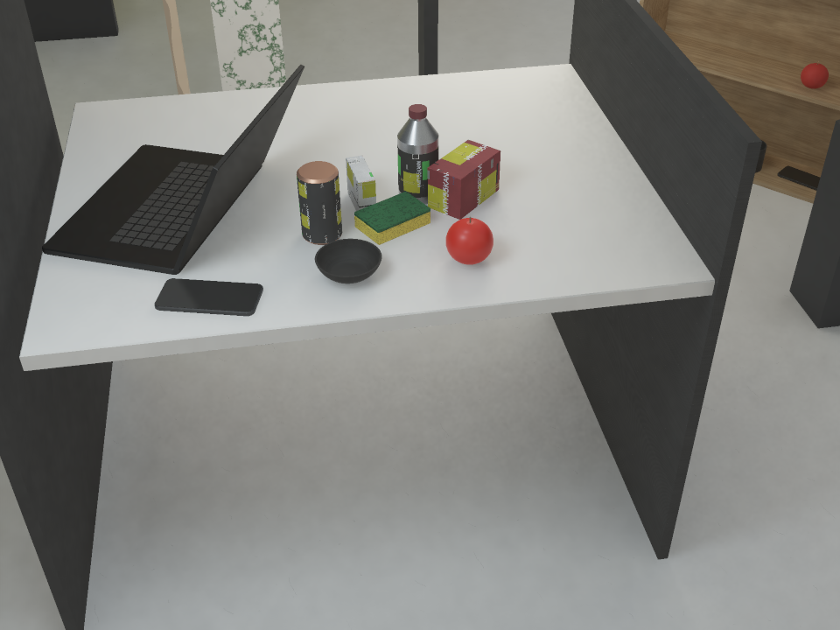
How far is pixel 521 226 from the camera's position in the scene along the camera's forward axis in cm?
168.7

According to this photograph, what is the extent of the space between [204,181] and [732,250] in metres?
0.90

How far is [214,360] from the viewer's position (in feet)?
8.02

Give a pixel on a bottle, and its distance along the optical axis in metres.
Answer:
(416, 152), 1.678 metres

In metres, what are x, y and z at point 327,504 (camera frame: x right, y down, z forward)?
(-0.189, 0.389, 2.085)

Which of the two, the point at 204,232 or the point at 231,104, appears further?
the point at 231,104

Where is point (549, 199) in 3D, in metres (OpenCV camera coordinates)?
(0.223, -0.200, 1.753)

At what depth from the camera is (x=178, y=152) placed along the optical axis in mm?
1865

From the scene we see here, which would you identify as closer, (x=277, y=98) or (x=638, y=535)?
(x=277, y=98)

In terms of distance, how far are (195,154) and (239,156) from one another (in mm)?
343

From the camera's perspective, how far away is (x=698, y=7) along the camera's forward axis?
121.52 inches

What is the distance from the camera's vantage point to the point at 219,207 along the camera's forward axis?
1630mm

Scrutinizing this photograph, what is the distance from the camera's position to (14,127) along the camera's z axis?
5.738 feet

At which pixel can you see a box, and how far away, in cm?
(360, 183), 166.5 cm

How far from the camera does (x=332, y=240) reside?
1.64 metres

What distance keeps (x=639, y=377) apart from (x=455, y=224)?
23.36 inches

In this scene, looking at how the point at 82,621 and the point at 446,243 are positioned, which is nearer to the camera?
the point at 446,243

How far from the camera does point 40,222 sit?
1864 millimetres

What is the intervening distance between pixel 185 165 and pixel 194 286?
366mm
